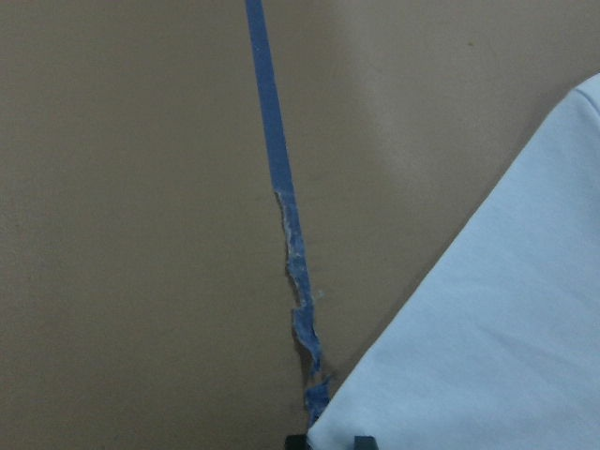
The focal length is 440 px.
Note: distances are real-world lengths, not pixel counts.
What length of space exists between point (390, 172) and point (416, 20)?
111mm

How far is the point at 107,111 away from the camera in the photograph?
0.752 feet

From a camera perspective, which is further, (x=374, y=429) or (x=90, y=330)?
(x=90, y=330)

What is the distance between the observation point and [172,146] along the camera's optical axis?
0.220 metres

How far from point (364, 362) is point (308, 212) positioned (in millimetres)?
71

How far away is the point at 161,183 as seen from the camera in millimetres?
210

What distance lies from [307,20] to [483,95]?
0.111 metres

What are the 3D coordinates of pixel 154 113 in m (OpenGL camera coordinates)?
(-0.077, 0.060, -0.228)

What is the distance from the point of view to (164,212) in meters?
0.204

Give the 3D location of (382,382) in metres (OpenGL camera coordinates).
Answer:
(0.032, -0.060, -0.170)

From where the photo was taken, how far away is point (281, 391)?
0.170 metres

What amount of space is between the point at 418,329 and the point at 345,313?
1.20 inches

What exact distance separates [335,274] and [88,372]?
0.107 metres

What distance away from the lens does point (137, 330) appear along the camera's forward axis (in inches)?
7.08

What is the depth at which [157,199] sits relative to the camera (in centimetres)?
20.7

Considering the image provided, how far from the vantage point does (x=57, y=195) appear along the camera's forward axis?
8.14 inches

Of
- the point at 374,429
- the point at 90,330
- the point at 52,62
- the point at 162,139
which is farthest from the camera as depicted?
the point at 52,62

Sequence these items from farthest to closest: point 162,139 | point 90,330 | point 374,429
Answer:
point 162,139
point 90,330
point 374,429

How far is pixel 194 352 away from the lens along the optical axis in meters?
0.176

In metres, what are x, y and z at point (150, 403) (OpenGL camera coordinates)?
(-0.058, -0.068, -0.168)

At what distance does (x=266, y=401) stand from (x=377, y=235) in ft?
0.281

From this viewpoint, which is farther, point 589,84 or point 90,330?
point 589,84

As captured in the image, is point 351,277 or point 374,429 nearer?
point 374,429
